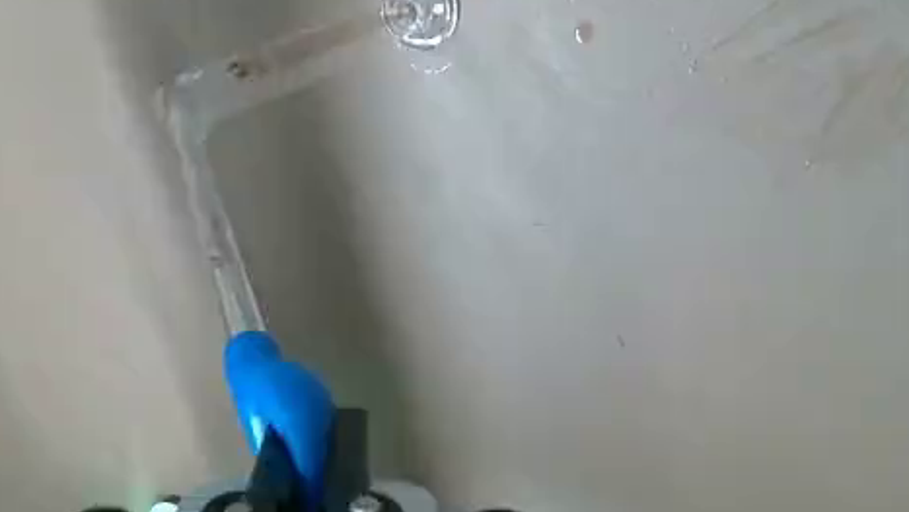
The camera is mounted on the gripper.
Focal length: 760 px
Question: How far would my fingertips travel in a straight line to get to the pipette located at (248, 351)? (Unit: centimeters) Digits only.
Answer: 2.6

